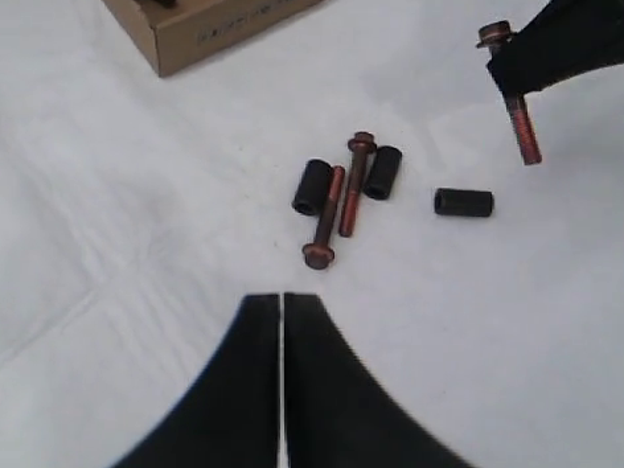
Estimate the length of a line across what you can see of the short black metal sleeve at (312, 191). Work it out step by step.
True size ≈ 3.7 cm
Edges: (304, 215), (324, 162)
Apparent size = √((324 − 304)² + (215 − 162)²) = 57 px
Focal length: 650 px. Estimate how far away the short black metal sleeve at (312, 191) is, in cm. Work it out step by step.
Distance from the camera = focal length × true size ÷ apparent size = 650 × 3.7 ÷ 57 = 42.2 cm
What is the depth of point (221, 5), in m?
0.44
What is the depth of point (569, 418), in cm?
37.2
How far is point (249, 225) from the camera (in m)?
0.41
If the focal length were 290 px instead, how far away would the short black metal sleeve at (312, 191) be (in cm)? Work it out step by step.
Distance from the camera = focal length × true size ÷ apparent size = 290 × 3.7 ÷ 57 = 18.8 cm
